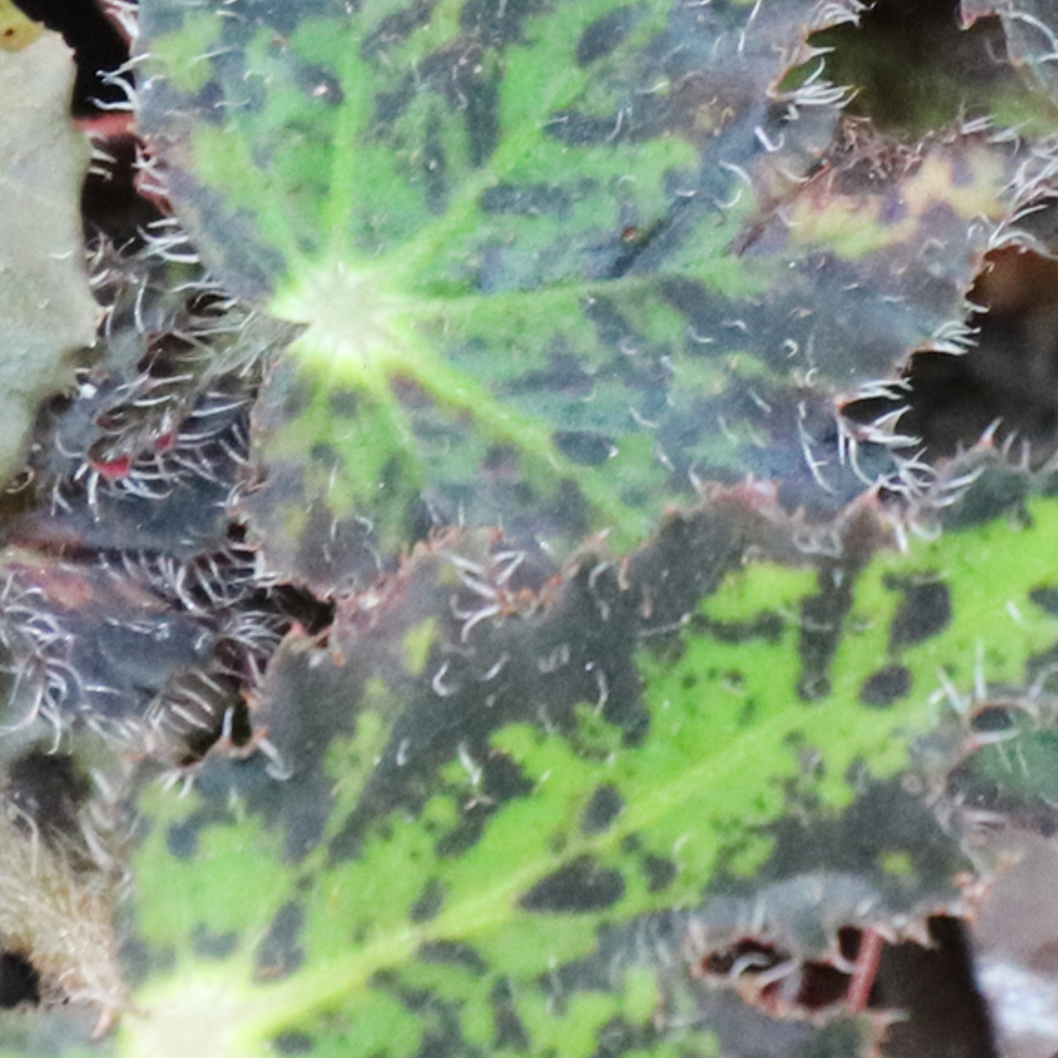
> What is the depth value of the surface at column 672, row 632?
A) 35.2 centimeters
B) 21.7 centimeters
B) 21.7 centimeters
> What is the depth value of the dark green leaf at pixel column 542, row 181?
A) 11.1 centimeters
B) 23.5 centimeters
B) 23.5 centimeters
> What is the depth value of the surface at column 84, row 524?
A) 46.4 centimeters
B) 24.1 centimeters
B) 24.1 centimeters
> What is the depth value of the surface at column 854, row 710?
A) 21.6 centimeters
B) 36.2 centimeters
C) 12.9 centimeters
A) 21.6 centimeters
> What is the depth value of the surface at column 382, row 378?
A) 23.5 centimeters
B) 51.4 centimeters
C) 10.8 centimeters
D) 4.9 centimeters
A) 23.5 centimeters
> Not the pixel distance, the real one: how far is the surface at column 672, row 632 from the surface at column 854, row 710? Answer in cm.
1.2 centimeters
